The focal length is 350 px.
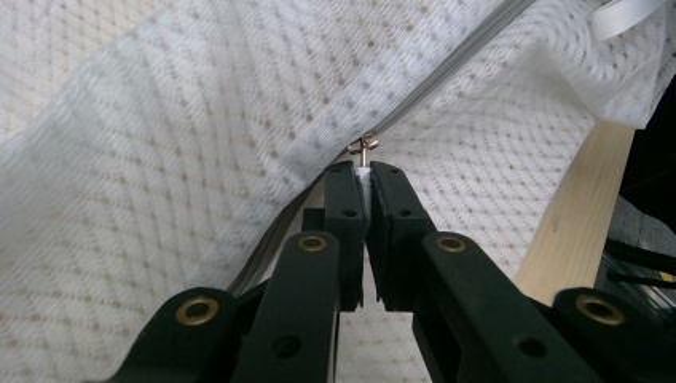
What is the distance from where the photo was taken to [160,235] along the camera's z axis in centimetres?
12.1

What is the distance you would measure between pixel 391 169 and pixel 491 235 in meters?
0.088

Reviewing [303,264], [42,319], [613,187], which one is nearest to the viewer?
[303,264]

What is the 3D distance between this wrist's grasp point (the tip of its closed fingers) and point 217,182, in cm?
5.8

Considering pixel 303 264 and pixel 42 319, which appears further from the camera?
pixel 42 319

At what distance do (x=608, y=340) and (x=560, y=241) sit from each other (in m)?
0.155

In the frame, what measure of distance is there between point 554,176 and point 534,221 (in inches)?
1.14

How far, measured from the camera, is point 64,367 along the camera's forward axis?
97mm

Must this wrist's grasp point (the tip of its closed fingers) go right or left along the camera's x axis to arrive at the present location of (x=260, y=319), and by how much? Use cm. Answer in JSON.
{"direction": "left", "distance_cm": 2.2}

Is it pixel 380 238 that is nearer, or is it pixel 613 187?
pixel 380 238

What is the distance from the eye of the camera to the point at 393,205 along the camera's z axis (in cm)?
8.5

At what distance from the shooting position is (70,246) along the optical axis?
111 mm

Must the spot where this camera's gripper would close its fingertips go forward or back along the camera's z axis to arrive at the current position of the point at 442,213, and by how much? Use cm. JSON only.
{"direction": "forward", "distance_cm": 5.0}

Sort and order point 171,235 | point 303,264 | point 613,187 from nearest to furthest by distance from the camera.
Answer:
point 303,264 < point 171,235 < point 613,187

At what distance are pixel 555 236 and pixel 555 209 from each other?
0.058ft

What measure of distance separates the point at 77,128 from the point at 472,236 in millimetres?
169

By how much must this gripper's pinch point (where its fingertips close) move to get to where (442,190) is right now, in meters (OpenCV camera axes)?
(0.040, -0.002, 0.053)

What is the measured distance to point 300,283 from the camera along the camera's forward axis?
6.1cm

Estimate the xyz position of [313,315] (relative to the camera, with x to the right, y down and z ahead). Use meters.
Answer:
(-0.004, 0.019, 0.054)

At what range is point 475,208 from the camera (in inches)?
6.62

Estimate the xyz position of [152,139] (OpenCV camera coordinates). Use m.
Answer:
(-0.070, -0.020, 0.130)

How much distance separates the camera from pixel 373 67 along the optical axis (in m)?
0.112

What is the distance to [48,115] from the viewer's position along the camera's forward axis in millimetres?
124

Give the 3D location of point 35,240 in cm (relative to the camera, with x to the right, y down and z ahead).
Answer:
(-9.5, 1.5, 10.8)

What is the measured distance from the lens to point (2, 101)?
0.122m
